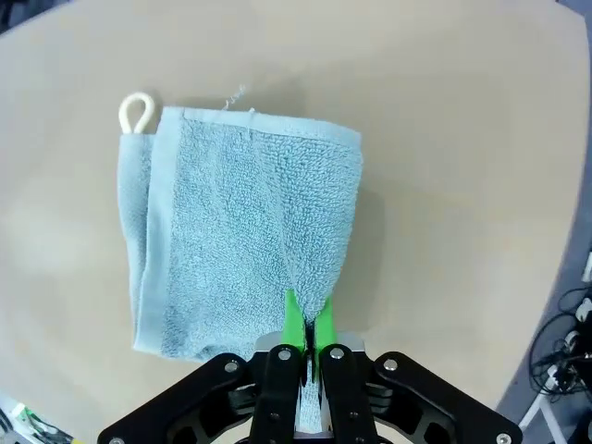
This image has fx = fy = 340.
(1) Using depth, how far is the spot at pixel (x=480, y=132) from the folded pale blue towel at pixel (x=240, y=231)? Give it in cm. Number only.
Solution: 15.4
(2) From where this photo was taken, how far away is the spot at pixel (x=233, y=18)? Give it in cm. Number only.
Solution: 18.3
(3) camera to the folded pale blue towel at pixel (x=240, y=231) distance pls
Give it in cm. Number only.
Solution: 16.0
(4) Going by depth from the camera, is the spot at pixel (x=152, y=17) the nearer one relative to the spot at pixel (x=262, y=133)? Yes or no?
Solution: No.
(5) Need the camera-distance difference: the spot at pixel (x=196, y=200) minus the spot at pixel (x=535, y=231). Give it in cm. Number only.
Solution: -2.6
